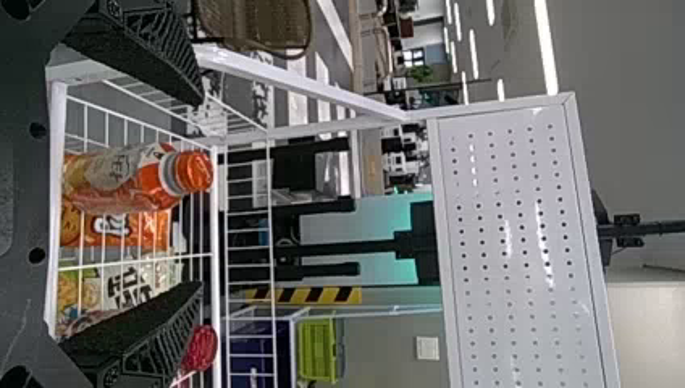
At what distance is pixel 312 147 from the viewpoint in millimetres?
1738

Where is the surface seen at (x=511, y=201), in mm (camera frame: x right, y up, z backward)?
(218, -11, -451)

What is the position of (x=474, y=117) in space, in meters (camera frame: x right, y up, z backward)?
(0.179, 0.103, -0.475)

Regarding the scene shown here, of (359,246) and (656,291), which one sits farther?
(656,291)

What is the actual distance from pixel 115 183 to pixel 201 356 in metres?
0.168

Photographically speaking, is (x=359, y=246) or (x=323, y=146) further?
(x=323, y=146)

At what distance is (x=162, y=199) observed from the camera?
318 millimetres

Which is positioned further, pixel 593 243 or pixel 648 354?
pixel 648 354

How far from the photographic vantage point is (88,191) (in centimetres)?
31.4

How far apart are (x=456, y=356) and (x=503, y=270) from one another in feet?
0.411

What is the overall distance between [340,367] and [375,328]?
317mm

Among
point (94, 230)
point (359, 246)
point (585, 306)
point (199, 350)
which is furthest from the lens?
point (359, 246)

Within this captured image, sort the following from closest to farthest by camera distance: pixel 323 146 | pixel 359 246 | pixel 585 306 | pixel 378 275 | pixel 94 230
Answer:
pixel 585 306 < pixel 94 230 < pixel 359 246 < pixel 323 146 < pixel 378 275

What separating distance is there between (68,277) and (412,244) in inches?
41.83

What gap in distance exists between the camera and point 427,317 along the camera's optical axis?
1977 mm

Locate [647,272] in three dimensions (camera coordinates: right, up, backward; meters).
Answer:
(1.751, -0.460, -1.993)

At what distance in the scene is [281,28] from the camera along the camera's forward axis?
5.479ft

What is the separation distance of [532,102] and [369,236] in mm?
1788

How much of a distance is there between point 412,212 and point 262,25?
1129 millimetres

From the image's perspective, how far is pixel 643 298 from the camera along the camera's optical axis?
1766 mm

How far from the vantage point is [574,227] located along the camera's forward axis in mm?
430

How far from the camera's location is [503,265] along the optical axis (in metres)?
0.446

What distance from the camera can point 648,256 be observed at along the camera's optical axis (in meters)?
2.163
